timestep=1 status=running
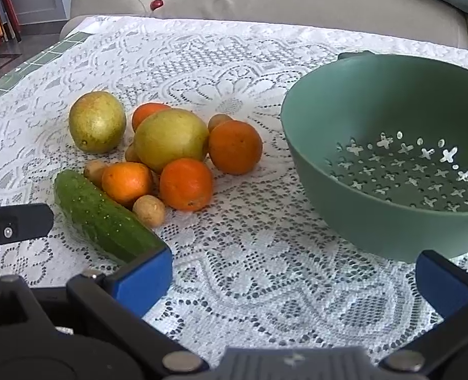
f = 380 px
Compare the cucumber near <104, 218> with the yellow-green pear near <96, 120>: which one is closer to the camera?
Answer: the cucumber
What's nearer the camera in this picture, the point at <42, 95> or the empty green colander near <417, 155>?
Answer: the empty green colander near <417, 155>
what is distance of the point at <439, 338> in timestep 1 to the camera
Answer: 60 millimeters
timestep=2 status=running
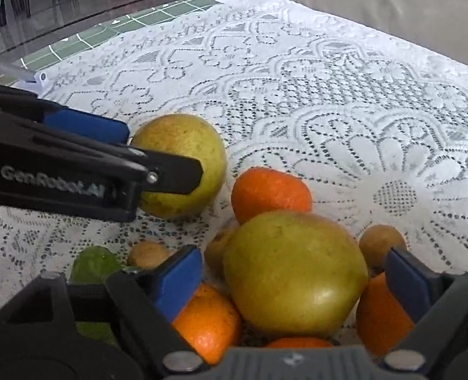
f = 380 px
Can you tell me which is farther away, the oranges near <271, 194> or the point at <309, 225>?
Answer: the oranges near <271, 194>
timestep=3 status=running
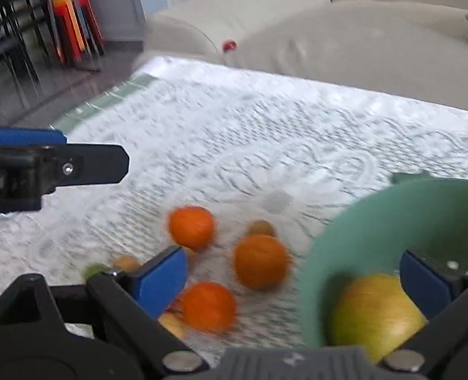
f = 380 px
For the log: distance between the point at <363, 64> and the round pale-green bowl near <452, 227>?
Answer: 458 millimeters
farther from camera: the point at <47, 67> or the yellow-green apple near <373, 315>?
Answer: the point at <47, 67>
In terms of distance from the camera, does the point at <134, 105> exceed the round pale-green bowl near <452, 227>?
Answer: yep
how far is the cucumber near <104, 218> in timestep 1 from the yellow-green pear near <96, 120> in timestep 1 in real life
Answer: 133 millimeters
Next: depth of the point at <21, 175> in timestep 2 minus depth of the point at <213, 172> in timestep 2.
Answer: -126 millimeters
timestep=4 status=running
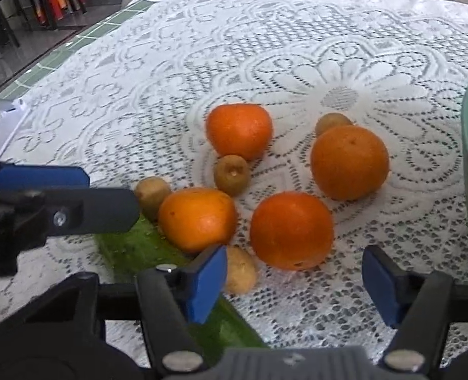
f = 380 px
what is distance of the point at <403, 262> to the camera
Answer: 186 millimeters
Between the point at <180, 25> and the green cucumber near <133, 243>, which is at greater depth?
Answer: the point at <180, 25>
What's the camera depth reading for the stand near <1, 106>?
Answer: 421 millimeters
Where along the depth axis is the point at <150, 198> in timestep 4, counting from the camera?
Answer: 239 millimeters
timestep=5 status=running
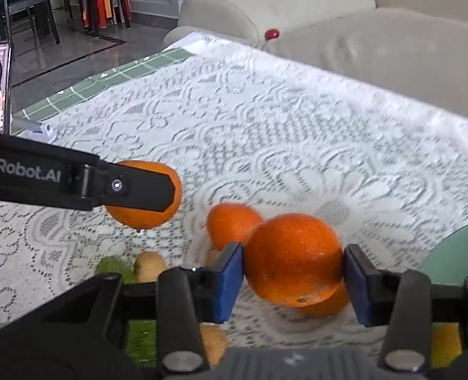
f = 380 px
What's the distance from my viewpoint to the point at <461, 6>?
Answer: 911 millimeters
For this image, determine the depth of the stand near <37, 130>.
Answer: 477 millimeters
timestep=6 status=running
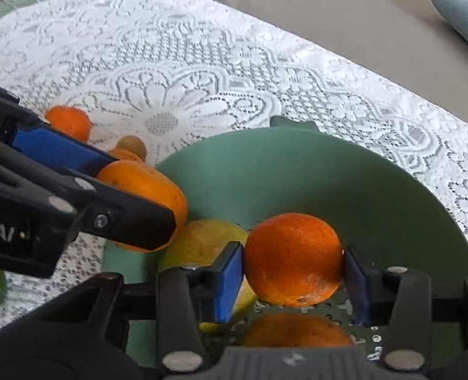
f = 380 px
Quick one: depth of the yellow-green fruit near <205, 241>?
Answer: 201 millimeters
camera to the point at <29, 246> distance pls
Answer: 75 millimeters
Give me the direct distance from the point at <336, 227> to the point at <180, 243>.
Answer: 118 millimeters
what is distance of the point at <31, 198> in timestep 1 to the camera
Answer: 352 millimeters
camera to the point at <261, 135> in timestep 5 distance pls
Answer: 451 millimeters
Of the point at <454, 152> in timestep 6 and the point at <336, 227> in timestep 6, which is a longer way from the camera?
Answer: the point at <454, 152> in timestep 6
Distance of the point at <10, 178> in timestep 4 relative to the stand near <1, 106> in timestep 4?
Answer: 331 millimeters
